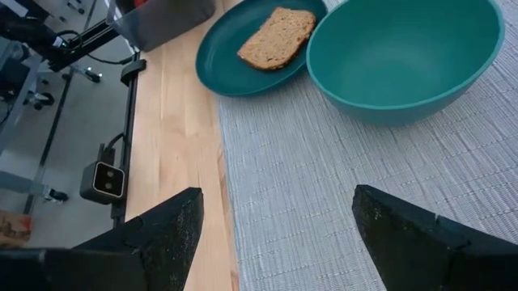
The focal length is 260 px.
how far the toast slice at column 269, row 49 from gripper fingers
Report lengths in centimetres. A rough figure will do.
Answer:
It measures 30 centimetres.
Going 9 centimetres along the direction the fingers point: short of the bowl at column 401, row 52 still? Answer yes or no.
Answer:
yes
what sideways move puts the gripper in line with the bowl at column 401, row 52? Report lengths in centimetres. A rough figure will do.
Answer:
From here, 15 centimetres right.
